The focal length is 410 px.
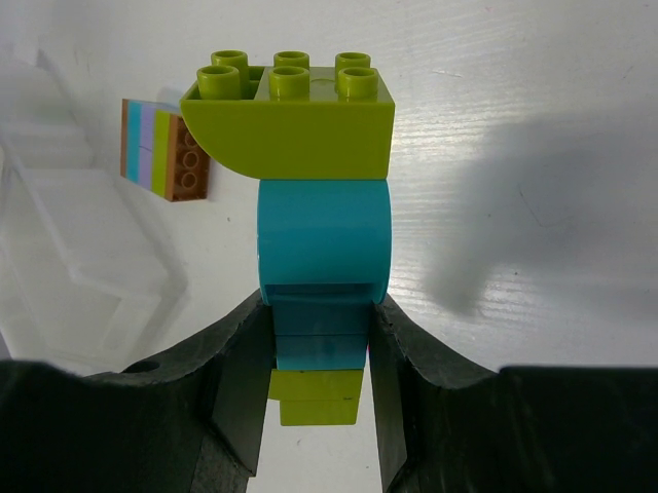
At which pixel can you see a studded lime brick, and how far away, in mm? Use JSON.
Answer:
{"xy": [293, 118], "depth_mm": 96}

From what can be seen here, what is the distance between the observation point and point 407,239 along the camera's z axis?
22.1 centimetres

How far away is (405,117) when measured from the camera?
0.210 m

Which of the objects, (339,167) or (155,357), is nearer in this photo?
(155,357)

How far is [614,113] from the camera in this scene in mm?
158

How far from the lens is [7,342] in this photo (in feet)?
1.518

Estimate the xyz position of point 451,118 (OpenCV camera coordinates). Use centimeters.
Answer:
(5.6, -6.1, 19.6)

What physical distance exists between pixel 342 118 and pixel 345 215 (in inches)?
0.95

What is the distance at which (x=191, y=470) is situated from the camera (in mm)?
69

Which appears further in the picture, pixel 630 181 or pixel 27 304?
pixel 27 304

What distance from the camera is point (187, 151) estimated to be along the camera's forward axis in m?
0.295

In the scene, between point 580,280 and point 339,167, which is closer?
point 339,167

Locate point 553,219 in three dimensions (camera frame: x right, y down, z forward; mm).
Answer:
(95, -11, 177)

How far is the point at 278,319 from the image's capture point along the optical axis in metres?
0.125

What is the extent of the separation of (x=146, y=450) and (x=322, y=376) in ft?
0.301

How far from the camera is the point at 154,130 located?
0.295 metres

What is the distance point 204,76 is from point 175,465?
0.081 metres

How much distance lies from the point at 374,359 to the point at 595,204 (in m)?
0.121
